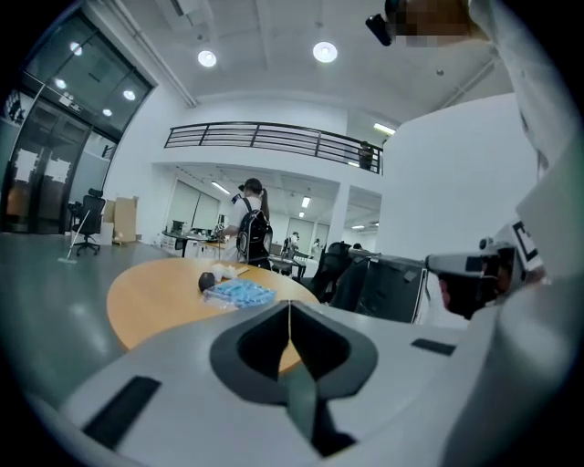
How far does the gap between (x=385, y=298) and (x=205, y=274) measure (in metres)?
1.34

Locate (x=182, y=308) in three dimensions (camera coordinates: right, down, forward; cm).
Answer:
(-35.6, 24.5, 34.1)

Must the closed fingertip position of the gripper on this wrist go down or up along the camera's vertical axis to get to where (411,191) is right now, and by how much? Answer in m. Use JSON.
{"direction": "up", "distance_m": 0.721}

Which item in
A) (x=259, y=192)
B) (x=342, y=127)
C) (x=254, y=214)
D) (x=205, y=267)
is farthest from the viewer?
(x=342, y=127)

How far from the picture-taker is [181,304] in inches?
14.19

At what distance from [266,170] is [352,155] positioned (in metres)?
1.97

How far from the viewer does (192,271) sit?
663 mm

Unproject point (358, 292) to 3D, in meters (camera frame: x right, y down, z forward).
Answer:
(0.876, 0.786, 1.643)

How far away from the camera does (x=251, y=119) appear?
2785 mm

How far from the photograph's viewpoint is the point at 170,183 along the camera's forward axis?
3.31 meters

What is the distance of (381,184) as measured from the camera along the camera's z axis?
2529 millimetres

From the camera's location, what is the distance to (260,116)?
9.153 feet

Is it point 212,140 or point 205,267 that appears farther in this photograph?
point 212,140

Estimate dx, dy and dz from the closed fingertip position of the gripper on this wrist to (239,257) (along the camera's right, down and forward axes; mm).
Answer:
(-480, 167, 1070)

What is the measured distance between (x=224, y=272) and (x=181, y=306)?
0.31 m

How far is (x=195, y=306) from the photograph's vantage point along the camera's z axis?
1.263 ft

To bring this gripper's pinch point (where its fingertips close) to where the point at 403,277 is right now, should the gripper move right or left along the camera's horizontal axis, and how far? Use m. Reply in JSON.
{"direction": "right", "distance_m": 0.919}

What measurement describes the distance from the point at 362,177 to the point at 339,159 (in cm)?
67.5

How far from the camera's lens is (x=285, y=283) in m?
0.86

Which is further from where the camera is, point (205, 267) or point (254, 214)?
point (254, 214)

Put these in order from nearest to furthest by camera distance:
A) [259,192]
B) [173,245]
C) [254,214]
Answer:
1. [254,214]
2. [259,192]
3. [173,245]

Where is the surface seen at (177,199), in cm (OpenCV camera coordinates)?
(-382.7, -113.8, 375.0)

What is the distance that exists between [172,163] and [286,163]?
307.2 centimetres

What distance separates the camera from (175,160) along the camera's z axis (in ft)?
8.59

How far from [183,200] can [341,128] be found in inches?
211.02

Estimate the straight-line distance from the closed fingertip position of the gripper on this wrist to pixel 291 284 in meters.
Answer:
0.80
